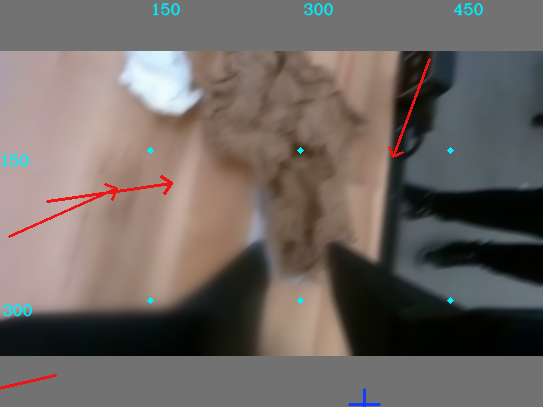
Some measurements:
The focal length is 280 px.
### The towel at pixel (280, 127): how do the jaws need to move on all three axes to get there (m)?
Left 0.005 m; up 0.038 m; forward 0.153 m

